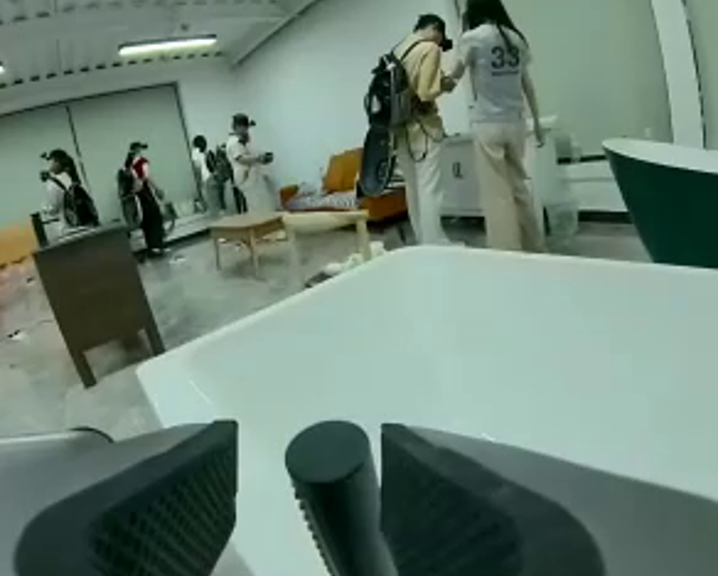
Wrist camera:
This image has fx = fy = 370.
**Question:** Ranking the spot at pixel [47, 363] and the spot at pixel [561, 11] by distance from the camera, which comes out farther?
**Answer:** the spot at pixel [561, 11]

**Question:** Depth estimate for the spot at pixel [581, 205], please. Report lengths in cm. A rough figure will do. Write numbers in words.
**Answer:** two hundred seventy-one centimetres

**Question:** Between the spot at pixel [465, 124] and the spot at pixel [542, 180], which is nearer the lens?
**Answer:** the spot at pixel [542, 180]

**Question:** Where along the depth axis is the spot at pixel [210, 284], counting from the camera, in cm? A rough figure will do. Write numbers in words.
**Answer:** two hundred ninety-seven centimetres

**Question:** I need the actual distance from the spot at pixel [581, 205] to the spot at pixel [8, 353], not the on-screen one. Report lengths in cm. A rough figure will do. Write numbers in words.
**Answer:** four hundred fifty-six centimetres

